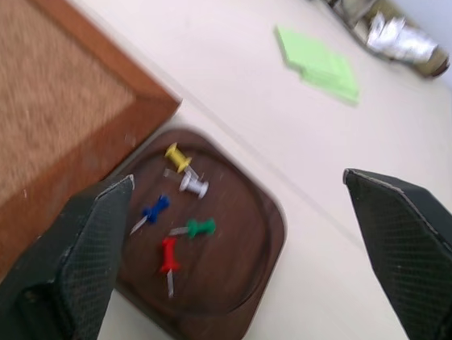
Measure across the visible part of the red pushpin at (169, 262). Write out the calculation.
True size ≈ 2.5 cm
Opposite edges: (168, 294), (171, 237)
Size in pixels = √((171 − 168)² + (294 − 237)²) = 57 px
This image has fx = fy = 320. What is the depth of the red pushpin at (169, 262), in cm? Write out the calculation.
Depth = focal length × true size ÷ size in pixels = 320 × 2.5 ÷ 57 = 14.0 cm
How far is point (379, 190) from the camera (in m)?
0.08
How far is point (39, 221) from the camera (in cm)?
11.9
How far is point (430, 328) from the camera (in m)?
0.06
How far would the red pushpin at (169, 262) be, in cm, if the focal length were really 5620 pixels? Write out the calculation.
Depth = focal length × true size ÷ size in pixels = 5620 × 2.5 ÷ 57 = 246.5 cm
